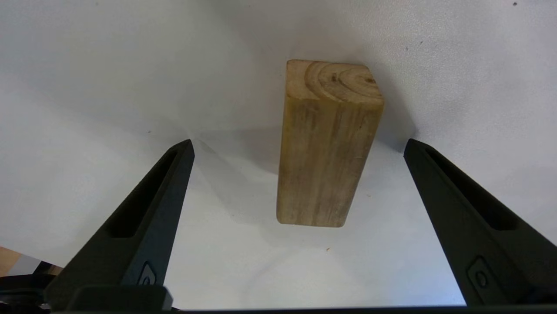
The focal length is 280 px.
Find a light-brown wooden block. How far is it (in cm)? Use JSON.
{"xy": [326, 144], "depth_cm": 9.0}
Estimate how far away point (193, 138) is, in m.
0.127
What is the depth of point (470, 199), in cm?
8.8
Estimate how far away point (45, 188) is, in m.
0.149
